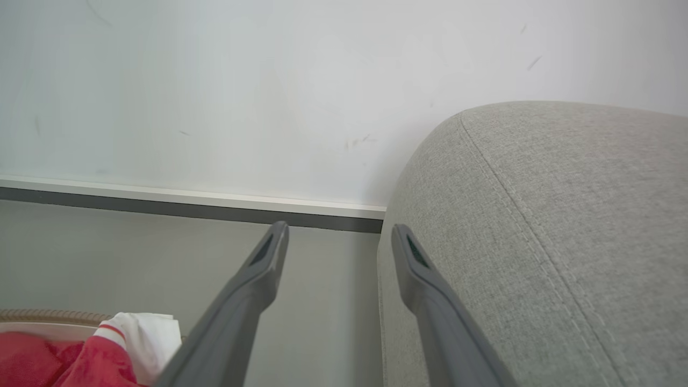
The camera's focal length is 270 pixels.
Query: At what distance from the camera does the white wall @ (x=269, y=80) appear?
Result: about 36.7 cm
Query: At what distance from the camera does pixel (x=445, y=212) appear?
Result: about 18.7 cm
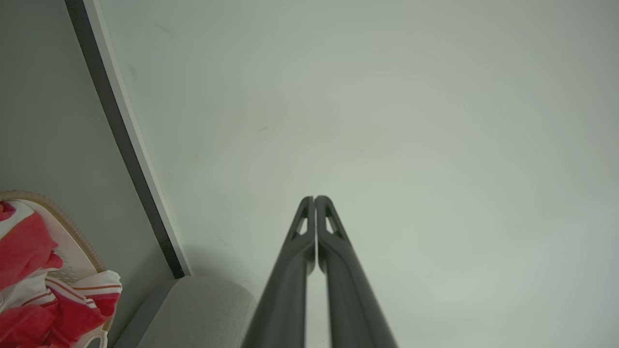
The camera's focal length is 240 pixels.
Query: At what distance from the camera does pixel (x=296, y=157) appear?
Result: about 59.7 cm
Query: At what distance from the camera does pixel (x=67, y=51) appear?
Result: about 44.9 cm
